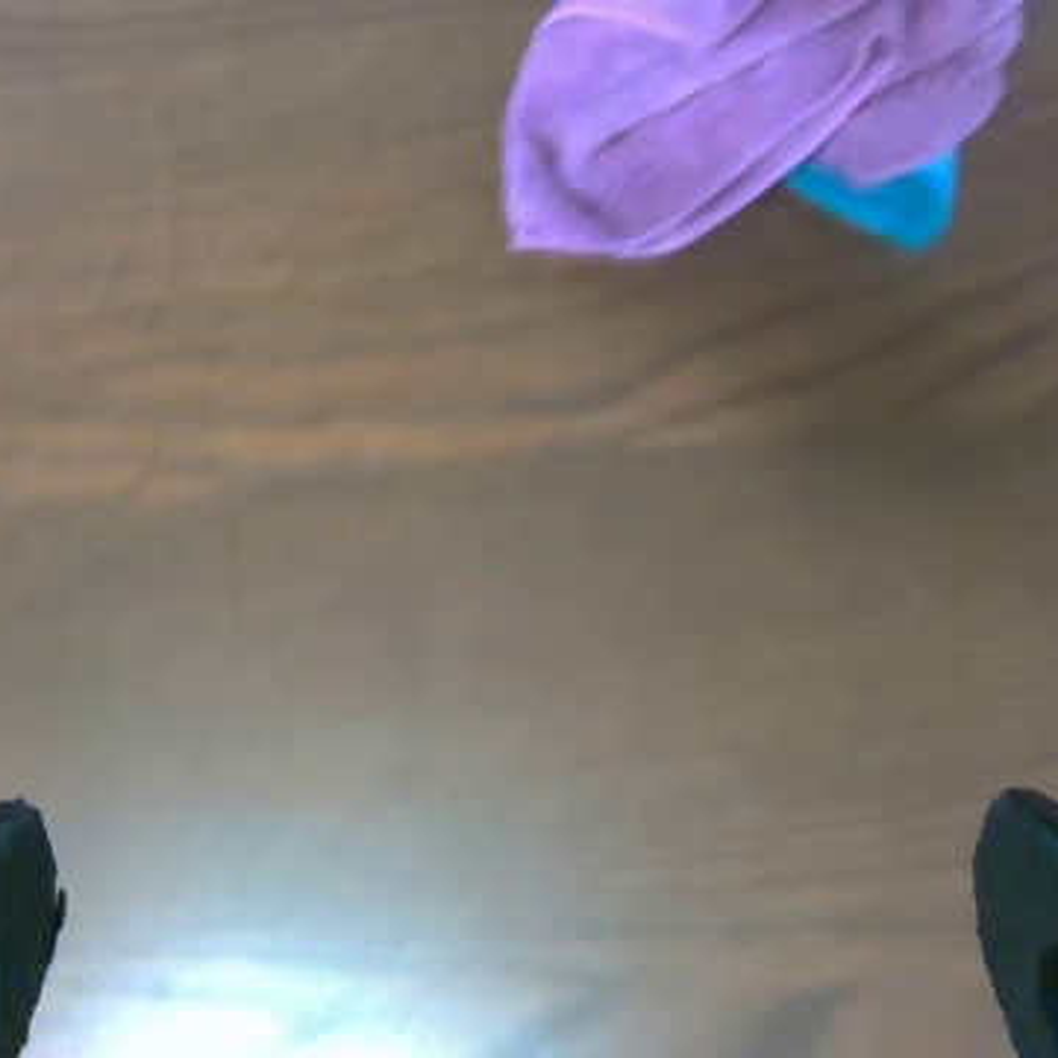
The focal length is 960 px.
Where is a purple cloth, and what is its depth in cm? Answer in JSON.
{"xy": [686, 92], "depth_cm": 31.2}
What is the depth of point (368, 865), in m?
0.32
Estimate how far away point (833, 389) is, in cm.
33.4
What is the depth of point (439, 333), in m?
0.35
